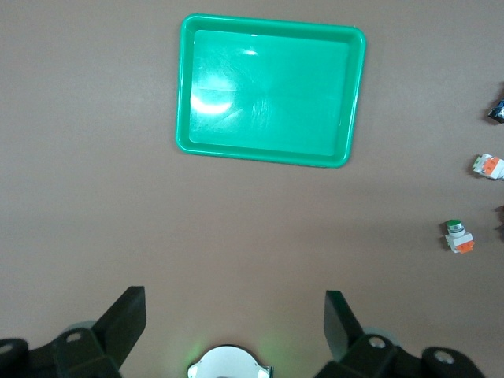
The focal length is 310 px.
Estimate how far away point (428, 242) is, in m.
0.63
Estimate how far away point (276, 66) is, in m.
0.58
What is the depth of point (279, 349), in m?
0.70
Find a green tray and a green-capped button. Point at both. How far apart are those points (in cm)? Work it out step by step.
Green tray: pixel (268, 90), depth: about 58.9 cm
Green-capped button: pixel (458, 236), depth: about 60.1 cm
Offset across the image: about 47.5 cm
Depth offset = 60.1 - 58.9 = 1.2 cm
Straight-line distance = sqrt(offset across the image^2 + depth offset^2) = sqrt(47.5^2 + 1.2^2) = 47.5 cm
